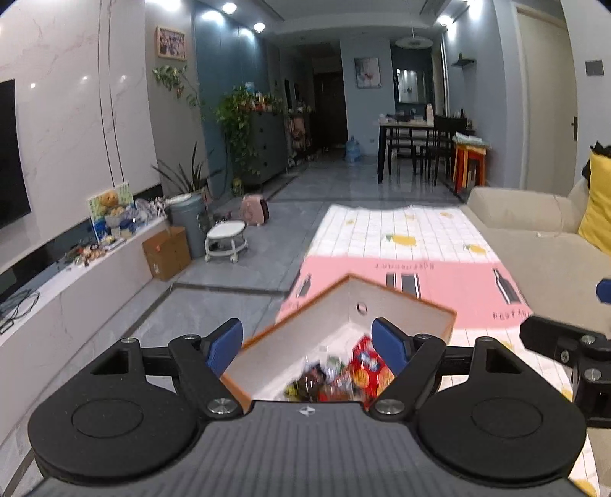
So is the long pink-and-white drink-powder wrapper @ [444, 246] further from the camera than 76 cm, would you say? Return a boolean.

Not found.

